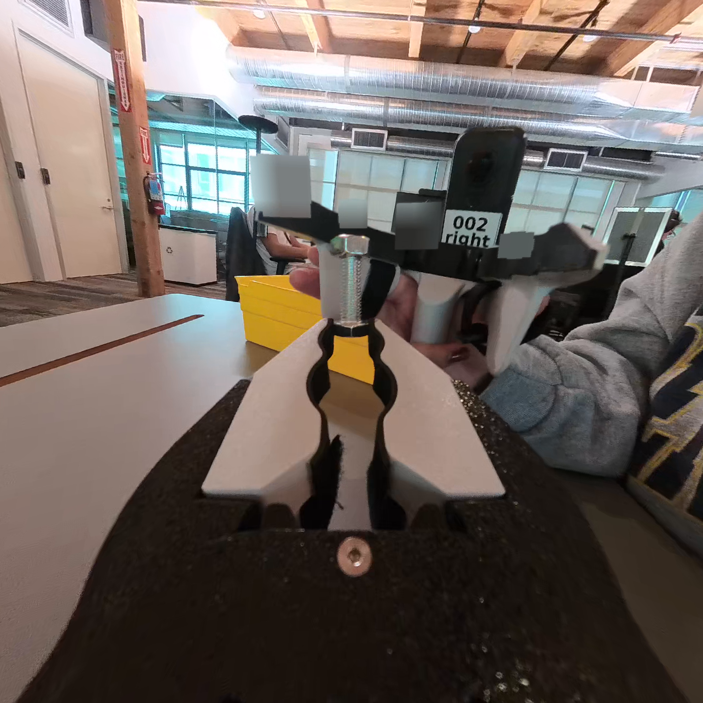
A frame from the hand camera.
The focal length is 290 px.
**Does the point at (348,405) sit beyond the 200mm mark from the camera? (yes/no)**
yes

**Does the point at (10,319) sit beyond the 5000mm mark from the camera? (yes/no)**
no

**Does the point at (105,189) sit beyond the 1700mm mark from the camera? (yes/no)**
yes

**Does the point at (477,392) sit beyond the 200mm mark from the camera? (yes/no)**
yes

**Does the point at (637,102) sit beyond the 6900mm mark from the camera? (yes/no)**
no

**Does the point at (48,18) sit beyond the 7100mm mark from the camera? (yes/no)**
no

